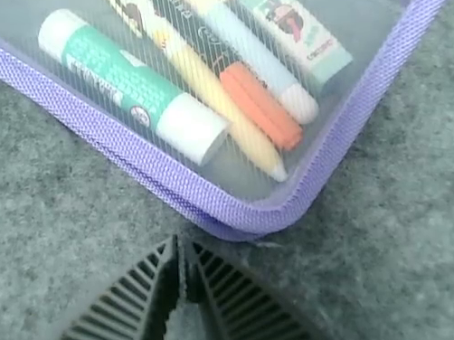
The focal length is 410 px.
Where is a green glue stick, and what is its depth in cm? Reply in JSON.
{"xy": [132, 87], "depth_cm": 16.1}
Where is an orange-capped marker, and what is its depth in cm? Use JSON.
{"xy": [263, 104], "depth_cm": 16.8}
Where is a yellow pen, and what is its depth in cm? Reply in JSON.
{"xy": [222, 110], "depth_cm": 16.9}
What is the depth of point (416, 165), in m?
0.163
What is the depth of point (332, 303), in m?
0.149
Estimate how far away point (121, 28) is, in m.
0.182
